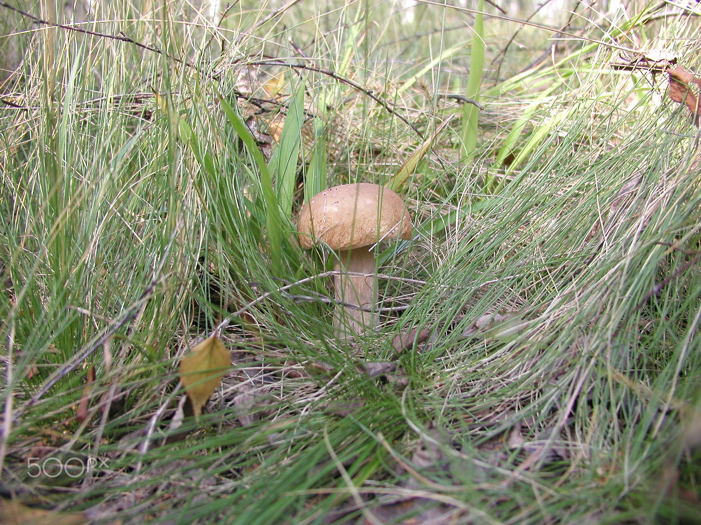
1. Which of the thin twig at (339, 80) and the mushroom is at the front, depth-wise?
The mushroom.
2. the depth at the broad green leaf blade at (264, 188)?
15.9 inches.
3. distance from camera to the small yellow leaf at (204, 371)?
12.3 inches.
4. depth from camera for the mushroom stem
17.0 inches.
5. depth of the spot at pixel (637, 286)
13.6 inches.
